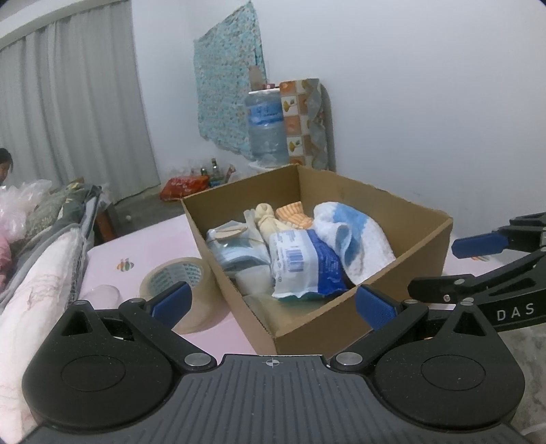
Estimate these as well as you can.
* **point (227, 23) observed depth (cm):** 153.3
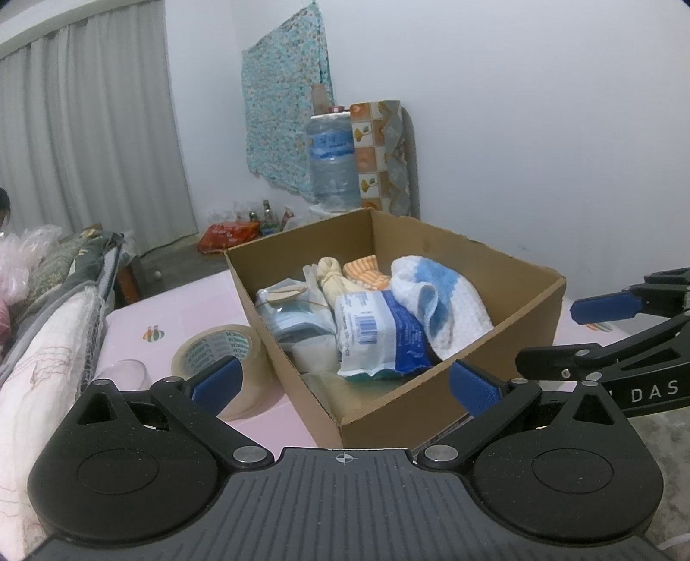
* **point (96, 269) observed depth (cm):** 55.5
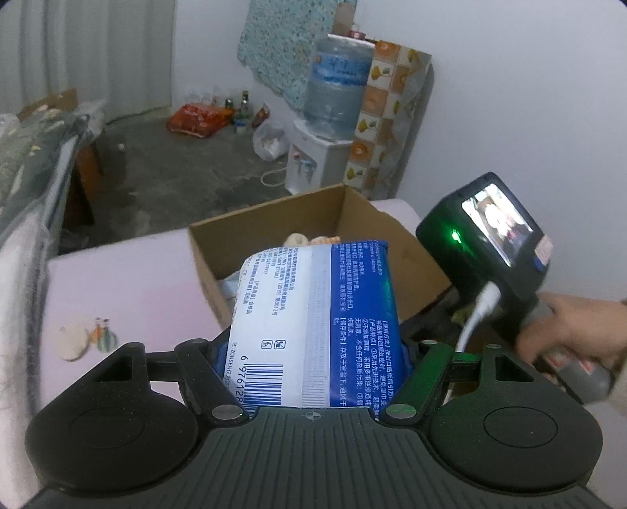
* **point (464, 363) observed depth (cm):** 8.9
